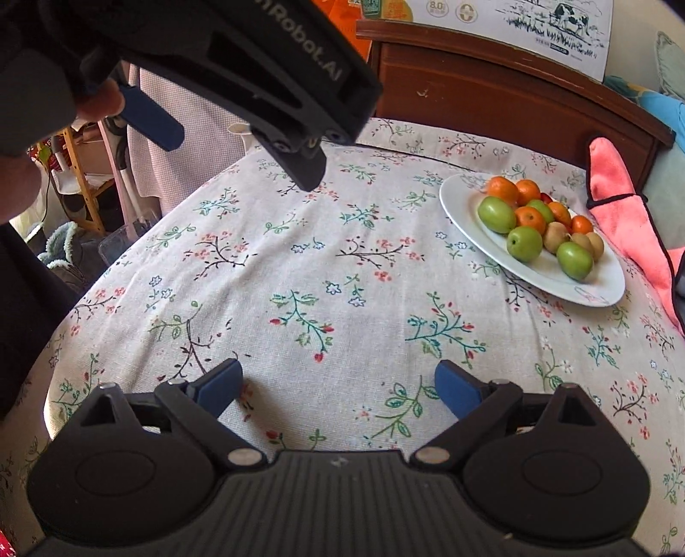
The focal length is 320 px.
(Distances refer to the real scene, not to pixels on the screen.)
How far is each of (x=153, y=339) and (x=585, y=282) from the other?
323mm

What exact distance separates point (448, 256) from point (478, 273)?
0.087 ft

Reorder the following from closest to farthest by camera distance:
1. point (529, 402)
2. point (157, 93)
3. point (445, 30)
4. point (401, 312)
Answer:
point (529, 402) → point (401, 312) → point (445, 30) → point (157, 93)

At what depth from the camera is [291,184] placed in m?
0.300

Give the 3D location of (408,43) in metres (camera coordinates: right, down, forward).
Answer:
(0.088, -0.305, 0.305)

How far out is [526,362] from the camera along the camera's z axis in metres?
0.158

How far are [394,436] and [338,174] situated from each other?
0.261 meters

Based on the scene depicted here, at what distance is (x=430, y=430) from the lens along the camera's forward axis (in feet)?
0.442

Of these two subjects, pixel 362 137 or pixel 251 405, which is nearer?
pixel 251 405

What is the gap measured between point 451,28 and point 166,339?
1.597ft

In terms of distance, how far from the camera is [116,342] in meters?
0.161

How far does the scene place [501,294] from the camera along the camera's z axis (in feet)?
0.649

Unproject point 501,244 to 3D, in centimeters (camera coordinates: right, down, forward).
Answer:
(13.4, -3.5, 23.5)

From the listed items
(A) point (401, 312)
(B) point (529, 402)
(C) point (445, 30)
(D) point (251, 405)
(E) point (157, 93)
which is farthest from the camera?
(E) point (157, 93)

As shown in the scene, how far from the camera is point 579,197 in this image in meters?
0.333

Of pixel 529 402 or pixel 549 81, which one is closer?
pixel 529 402

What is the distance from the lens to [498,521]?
3.7 centimetres

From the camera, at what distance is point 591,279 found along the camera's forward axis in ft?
0.693

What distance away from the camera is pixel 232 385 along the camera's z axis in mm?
121

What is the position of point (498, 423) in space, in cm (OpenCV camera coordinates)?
(4.0, 3.4, 6.7)

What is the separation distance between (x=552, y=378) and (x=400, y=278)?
0.118 metres

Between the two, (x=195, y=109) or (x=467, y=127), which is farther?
(x=195, y=109)

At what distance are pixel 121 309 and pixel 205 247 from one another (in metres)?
0.079
